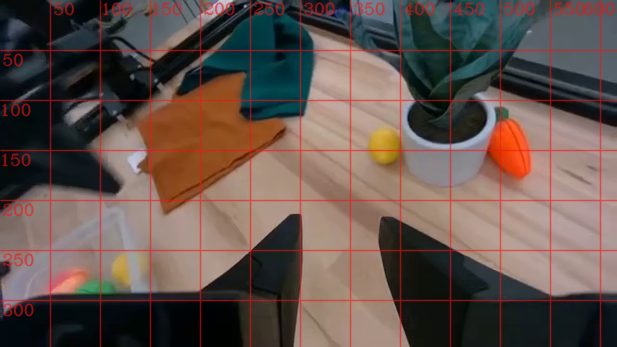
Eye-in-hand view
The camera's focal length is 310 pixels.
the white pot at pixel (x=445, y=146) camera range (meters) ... 0.32
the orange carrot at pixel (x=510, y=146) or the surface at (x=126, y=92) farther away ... surface at (x=126, y=92)
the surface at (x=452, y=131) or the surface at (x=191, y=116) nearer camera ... surface at (x=452, y=131)
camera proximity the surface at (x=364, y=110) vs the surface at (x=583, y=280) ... surface at (x=583, y=280)
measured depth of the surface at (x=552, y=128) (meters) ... 0.38
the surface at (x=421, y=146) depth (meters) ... 0.33
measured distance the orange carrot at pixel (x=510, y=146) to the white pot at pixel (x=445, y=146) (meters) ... 0.08
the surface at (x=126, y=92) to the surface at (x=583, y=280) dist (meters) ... 0.79
